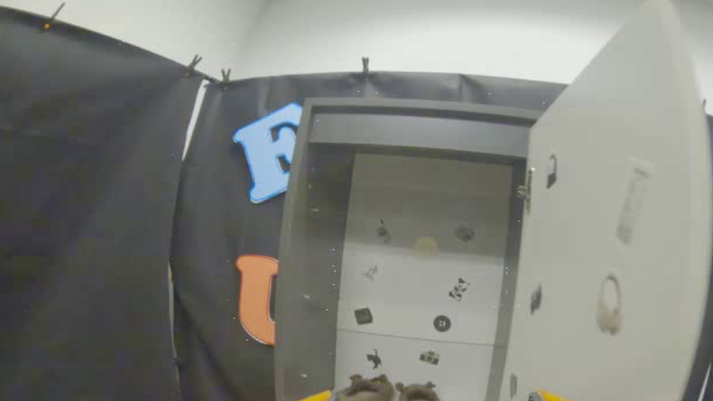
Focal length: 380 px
Point (255, 160) has a depth from the camera of 1189 mm.
The tall grey shoe cabinet near (311, 235) has a depth from the camera of 641 mm.
Point (215, 80) has a depth from the camera of 1308 mm.
Point (304, 17) has a depth from the camera of 1724 mm.
Point (121, 264) has a depth from the camera of 961 mm.
Point (289, 119) has a depth from the camera of 1192 mm.
